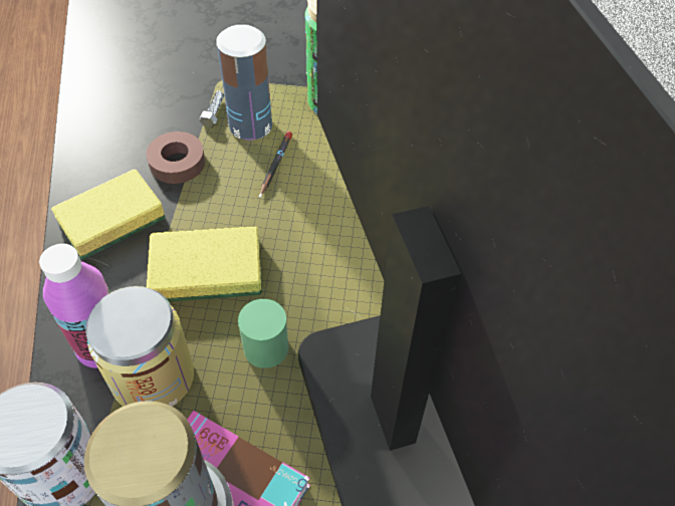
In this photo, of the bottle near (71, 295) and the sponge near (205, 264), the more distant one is the sponge.
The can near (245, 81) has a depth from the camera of eighty-one centimetres.
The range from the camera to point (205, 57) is ninety-eight centimetres.
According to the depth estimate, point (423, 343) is forty-nine centimetres from the camera.
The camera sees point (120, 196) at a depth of eighty centimetres.
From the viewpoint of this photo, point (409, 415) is fifty-nine centimetres away.
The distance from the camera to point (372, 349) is seventy-one centimetres.
